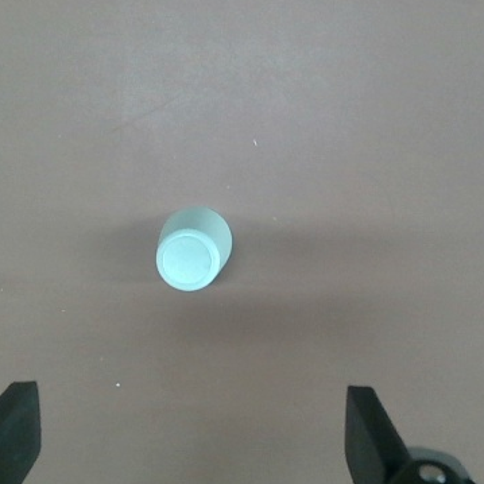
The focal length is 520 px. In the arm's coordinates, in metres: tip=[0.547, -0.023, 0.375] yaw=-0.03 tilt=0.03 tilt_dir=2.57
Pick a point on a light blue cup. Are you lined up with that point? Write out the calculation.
Light blue cup: at (194, 247)
Spot straight below the gripper: (226, 232)
Offset right in the image ≈ -0.026 m
Offset up in the image ≈ -0.005 m
Image right, in the arm's axes = (cos(yaw), sin(yaw)) = (cos(-0.03), sin(-0.03)) = (1.000, -0.030)
Image up, in the arm's axes = (-sin(yaw), cos(yaw)) = (0.030, 1.000)
Move = offset right * image right + offset up * image up = -0.026 * (1.000, -0.030) + (-0.005) * (0.030, 1.000) = (-0.026, -0.004) m
Goal = tip + move = (0.547, -0.023) + (-0.026, -0.004) = (0.521, -0.027) m
Length of the move = sqrt((-0.026)^2 + (-0.004)^2) = 0.026 m
Lined up (within 0.02 m)? 0.026 >= 0.02, so no
